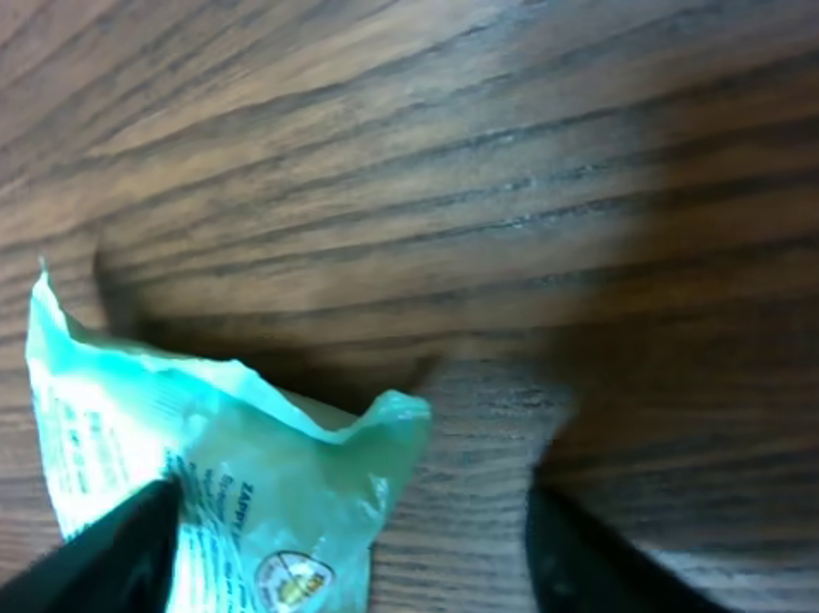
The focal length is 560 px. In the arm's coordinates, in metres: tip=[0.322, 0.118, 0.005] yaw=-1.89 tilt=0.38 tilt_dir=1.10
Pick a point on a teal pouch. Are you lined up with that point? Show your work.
Teal pouch: at (294, 469)
Spot straight below the gripper: (354, 511)
Error right in the image ≈ -0.006 m
Error up in the image ≈ 0.013 m
Image right, in the arm's axes = (cos(yaw), sin(yaw)) = (cos(-1.89), sin(-1.89)) = (-0.314, -0.949)
Image up, in the arm's axes = (-sin(yaw), cos(yaw)) = (0.949, -0.314)
Move = error right * image right + error up * image up = -0.006 * (-0.314, -0.949) + 0.013 * (0.949, -0.314) = (0.014, 0.002) m
New position = tip + move = (0.322, 0.118) + (0.014, 0.002) = (0.336, 0.120) m
Length of the move = sqrt(0.014^2 + 0.002^2) = 0.014 m
Lined up (within 0.02 m)? 0.014 < 0.02, so yes
